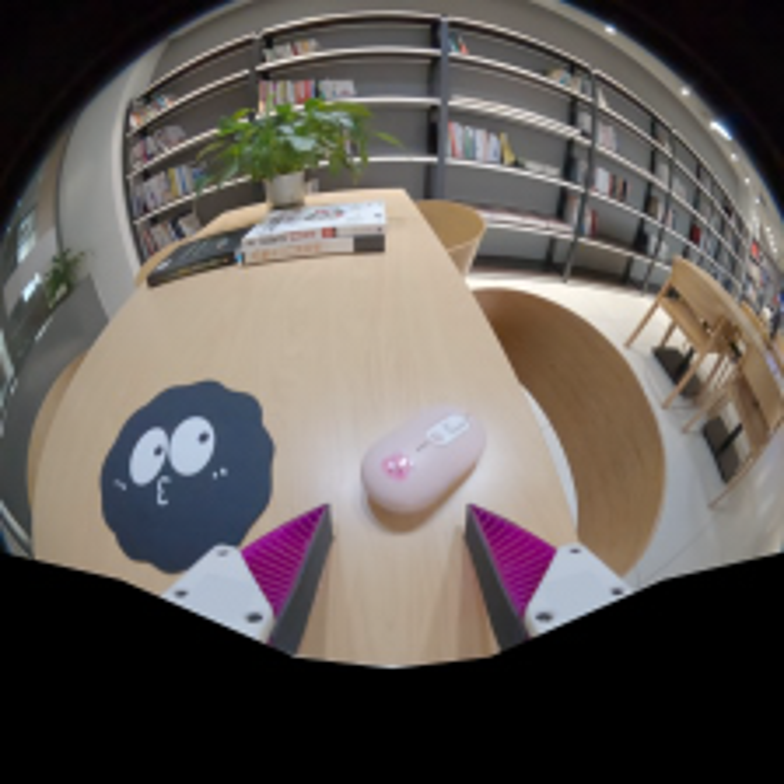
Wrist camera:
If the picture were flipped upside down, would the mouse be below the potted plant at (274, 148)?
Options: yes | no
no
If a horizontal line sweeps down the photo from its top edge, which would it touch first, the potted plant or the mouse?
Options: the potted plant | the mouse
the potted plant
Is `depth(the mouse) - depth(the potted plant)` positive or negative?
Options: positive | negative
negative
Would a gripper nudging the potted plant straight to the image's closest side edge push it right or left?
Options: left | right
left
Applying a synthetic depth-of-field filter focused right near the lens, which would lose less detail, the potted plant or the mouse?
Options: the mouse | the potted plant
the mouse
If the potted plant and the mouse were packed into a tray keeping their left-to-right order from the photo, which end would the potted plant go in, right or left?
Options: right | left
left
